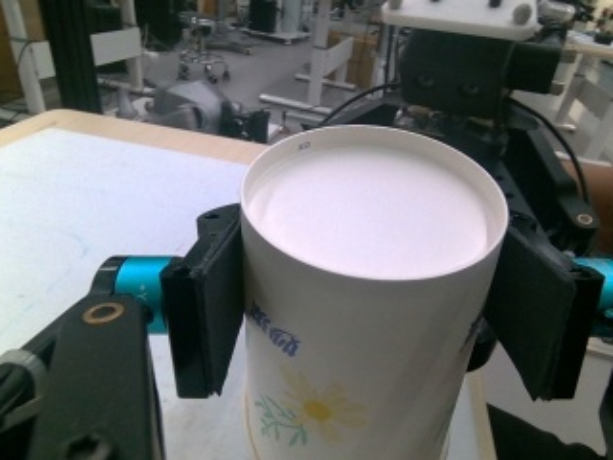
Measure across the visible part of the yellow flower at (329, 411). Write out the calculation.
Physical span ≈ 1.7 cm
Edge pixels: (290, 387), (357, 428)
Span in pixels = √((357 − 290)² + (428 − 387)²) = 79 px
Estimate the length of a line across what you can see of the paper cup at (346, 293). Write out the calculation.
Physical span ≈ 4.8 cm
Edge pixels: (248, 293), (485, 293)
Span in pixels = 485 − 248 = 237 px
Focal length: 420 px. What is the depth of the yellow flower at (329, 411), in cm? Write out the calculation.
Distance = focal length × physical span ÷ span in pixels = 420 × 1.7 ÷ 79 = 9.0 cm
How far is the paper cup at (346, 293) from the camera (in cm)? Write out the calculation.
Distance = focal length × physical span ÷ span in pixels = 420 × 4.8 ÷ 237 = 8.5 cm
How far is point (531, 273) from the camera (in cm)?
8.2
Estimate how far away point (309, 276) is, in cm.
7.4
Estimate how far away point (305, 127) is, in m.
2.333
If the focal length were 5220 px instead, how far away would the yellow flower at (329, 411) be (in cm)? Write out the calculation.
Distance = focal length × physical span ÷ span in pixels = 5220 × 1.7 ÷ 79 = 112.3 cm
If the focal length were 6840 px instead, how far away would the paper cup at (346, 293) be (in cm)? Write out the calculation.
Distance = focal length × physical span ÷ span in pixels = 6840 × 4.8 ÷ 237 = 138.5 cm
